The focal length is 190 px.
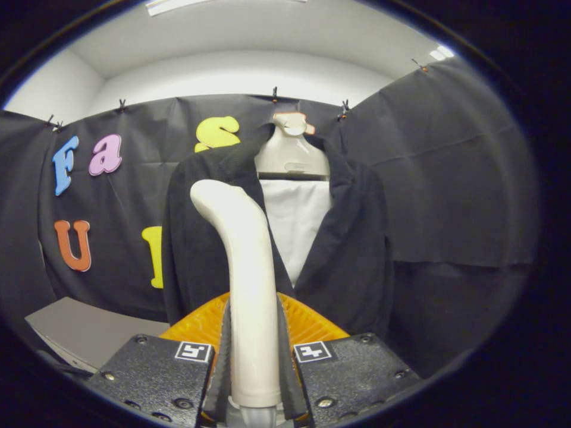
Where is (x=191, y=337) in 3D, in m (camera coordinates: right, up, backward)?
(-0.044, -0.072, -0.067)

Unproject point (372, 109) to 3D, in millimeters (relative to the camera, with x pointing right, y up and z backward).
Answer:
(381, 494, -618)

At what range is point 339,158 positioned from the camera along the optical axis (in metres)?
0.309

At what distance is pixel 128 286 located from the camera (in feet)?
1.898

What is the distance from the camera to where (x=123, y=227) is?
588mm

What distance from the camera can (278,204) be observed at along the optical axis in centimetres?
28.9

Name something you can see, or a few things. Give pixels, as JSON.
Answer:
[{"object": "white hanger", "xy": [292, 151]}, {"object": "white garment steamer", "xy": [244, 279]}]

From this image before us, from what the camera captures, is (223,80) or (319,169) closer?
(319,169)

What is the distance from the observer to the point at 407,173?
52.5 centimetres

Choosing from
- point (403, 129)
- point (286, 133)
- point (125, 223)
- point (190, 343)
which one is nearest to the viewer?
point (190, 343)

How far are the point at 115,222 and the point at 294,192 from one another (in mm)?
793

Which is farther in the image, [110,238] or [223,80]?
[223,80]

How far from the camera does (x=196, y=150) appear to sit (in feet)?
2.202

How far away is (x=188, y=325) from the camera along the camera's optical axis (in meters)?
0.078

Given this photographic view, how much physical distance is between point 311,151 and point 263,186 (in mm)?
117

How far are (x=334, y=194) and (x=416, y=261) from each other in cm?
44.4

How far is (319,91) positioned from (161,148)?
2.822 ft

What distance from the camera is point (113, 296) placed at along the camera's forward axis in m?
0.545
